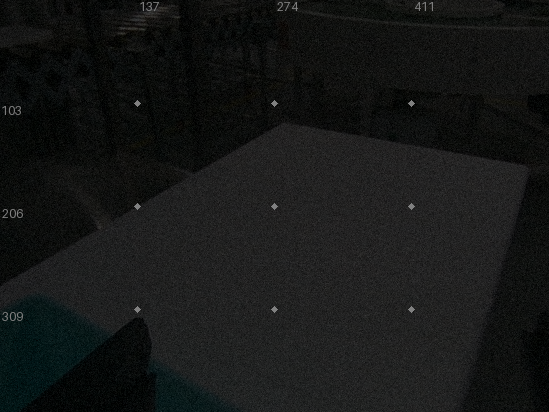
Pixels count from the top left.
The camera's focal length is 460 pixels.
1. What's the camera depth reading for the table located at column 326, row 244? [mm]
It's roughly 581mm from the lens.
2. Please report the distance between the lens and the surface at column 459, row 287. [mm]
It's about 495mm away.
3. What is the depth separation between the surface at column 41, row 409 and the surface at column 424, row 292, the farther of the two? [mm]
Close to 416mm.
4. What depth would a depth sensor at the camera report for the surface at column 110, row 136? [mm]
Approximately 1494mm.
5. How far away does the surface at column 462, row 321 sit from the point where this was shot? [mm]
I'd estimate 448mm.
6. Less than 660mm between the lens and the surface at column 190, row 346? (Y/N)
Y
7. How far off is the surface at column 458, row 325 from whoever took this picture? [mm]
Somewhere near 443mm.
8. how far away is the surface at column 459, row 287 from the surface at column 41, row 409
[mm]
Somewhere around 488mm.
